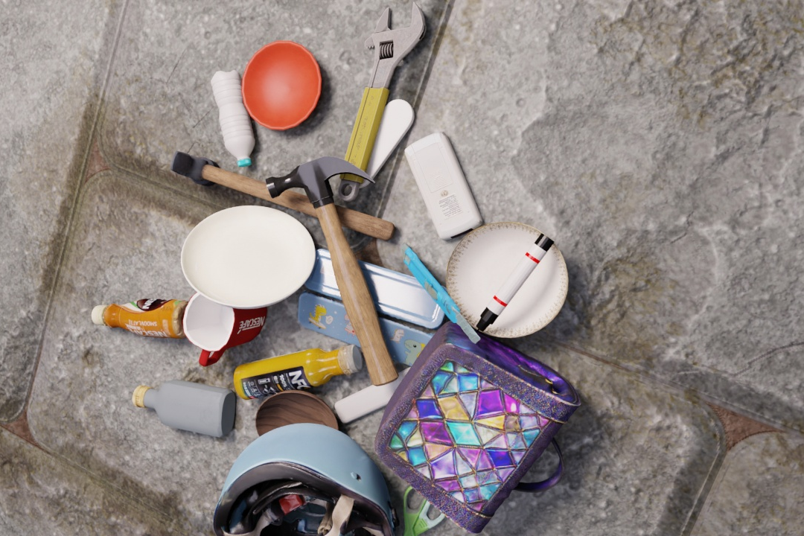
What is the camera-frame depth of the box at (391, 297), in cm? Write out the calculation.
Edge pixels: (306, 282), (433, 331)
Real span across the line of sight ~ 18.8 cm
Span in the image = sqrt((433 - 306)**2 + (331 - 282)**2) = 136 px
Focal length ~ 680 px
Distance from the camera = focal length * real span / span in the image = 680 * 18.8 / 136 = 94.0 cm
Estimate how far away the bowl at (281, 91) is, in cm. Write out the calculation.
Edge pixels: (281, 40), (281, 130)
Real span across the line of sight ~ 12.6 cm
Span in the image = 130 - 40 = 90 px
Distance from the camera = focal length * real span / span in the image = 680 * 12.6 / 90 = 95.2 cm
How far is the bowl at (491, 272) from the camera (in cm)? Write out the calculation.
Edge pixels: (445, 281), (568, 281)
Real span across the line of sight ~ 15.5 cm
Span in the image = 568 - 445 = 123 px
Distance from the camera = focal length * real span / span in the image = 680 * 15.5 / 123 = 85.7 cm
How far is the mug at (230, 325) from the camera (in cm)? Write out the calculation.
Edge pixels: (182, 319), (266, 319)
Real span across the line of sight ~ 12.0 cm
Span in the image = 266 - 182 = 84 px
Distance from the camera = focal length * real span / span in the image = 680 * 12.0 / 84 = 97.1 cm
